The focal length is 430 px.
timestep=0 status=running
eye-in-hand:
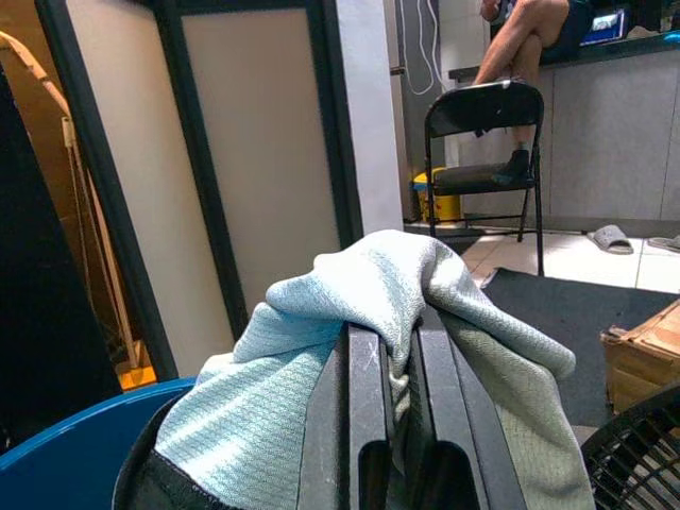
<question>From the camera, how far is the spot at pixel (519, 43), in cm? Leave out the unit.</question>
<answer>153.1</answer>
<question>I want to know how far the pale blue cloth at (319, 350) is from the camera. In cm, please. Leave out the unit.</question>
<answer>10.6</answer>
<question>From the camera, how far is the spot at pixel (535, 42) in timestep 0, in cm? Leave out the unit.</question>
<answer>154.8</answer>
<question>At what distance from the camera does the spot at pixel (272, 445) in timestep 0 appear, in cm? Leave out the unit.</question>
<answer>9.6</answer>
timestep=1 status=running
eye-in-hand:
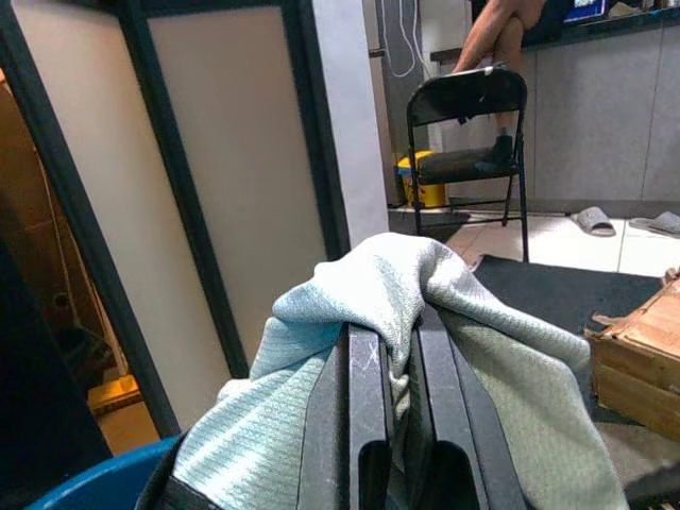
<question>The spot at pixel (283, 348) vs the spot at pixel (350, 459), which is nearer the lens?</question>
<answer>spot at pixel (350, 459)</answer>
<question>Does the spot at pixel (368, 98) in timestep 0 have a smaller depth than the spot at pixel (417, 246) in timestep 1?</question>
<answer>Nope.</answer>
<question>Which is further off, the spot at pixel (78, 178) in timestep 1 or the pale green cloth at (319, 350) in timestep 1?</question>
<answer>spot at pixel (78, 178) in timestep 1</answer>
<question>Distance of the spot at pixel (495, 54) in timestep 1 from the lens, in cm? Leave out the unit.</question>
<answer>156.5</answer>
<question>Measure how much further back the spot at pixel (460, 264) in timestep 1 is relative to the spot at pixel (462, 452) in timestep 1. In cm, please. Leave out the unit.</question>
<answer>5.2</answer>
